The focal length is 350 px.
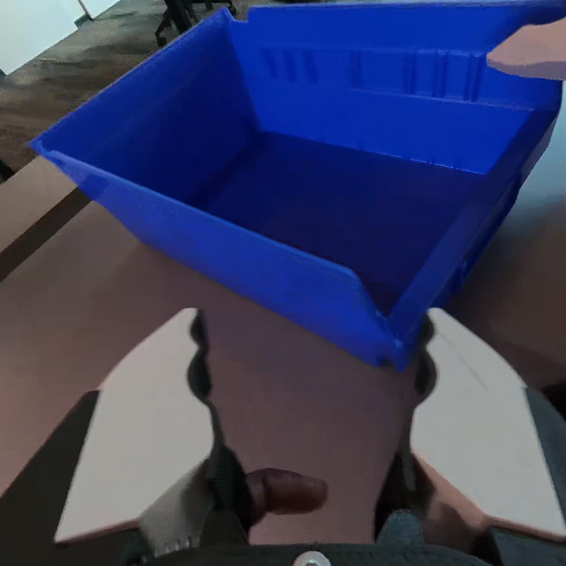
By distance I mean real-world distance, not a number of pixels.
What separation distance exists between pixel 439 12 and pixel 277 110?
0.177 metres

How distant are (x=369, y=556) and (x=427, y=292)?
14.0cm

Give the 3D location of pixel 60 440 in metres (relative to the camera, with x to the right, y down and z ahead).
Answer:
(-0.047, 0.034, 0.075)

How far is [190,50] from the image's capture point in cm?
34.1

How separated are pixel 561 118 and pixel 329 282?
295 mm

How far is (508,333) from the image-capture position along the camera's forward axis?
19.1cm

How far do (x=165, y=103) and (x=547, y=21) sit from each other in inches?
10.99

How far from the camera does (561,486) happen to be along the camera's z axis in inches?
2.15

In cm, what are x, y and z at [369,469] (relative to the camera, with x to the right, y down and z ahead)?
(4.6, 9.9, 16.7)

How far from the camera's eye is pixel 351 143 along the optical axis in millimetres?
348

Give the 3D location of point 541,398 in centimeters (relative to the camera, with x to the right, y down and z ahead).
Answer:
(6.2, 2.8, 7.5)

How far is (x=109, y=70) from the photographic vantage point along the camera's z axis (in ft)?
10.471

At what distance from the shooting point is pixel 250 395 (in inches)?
8.51

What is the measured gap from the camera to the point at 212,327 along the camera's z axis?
0.859 feet

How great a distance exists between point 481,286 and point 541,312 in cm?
3.7

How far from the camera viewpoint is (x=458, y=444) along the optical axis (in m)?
0.065

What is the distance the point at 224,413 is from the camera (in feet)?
0.701
